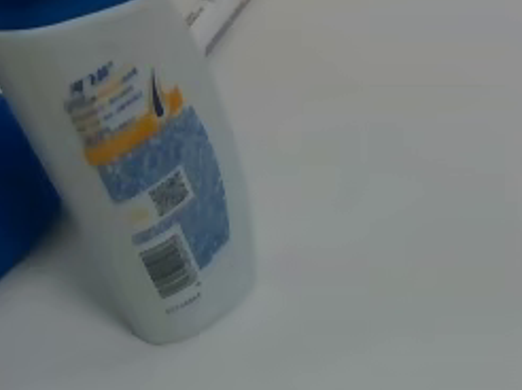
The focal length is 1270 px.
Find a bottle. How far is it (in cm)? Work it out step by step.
Position in the image: (88, 49)
Opposite edges: (33, 144), (201, 53)
Apparent span = sqrt((201 - 33)**2 + (144 - 53)**2) = 191 px
Actual span ~ 5.2 cm
Depth = focal length * actual span / apparent span = 1270 * 5.2 / 191 = 34.6 cm
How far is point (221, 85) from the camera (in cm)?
48.7
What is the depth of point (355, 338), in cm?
40.5
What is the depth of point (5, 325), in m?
0.425
